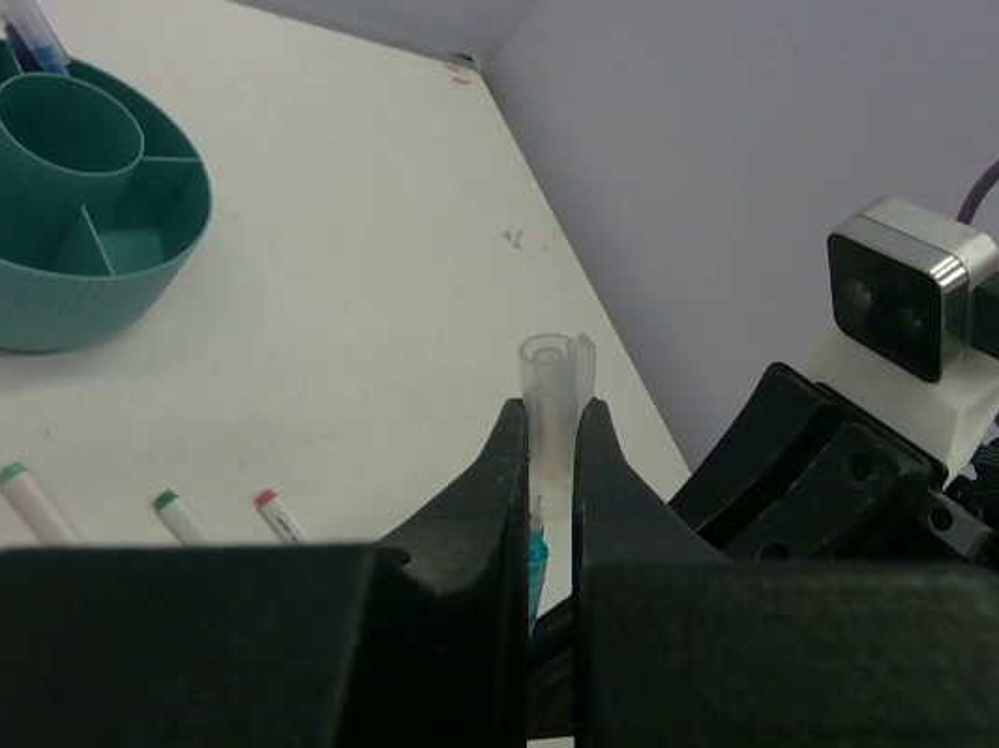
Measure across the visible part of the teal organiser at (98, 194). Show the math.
Actual span ≈ 15.4 cm
Opposite edges: (97, 70), (97, 342)
Apparent span = 342 − 70 = 272 px
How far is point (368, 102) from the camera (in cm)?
73.1
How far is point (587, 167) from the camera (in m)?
0.901
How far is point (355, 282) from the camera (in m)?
0.594
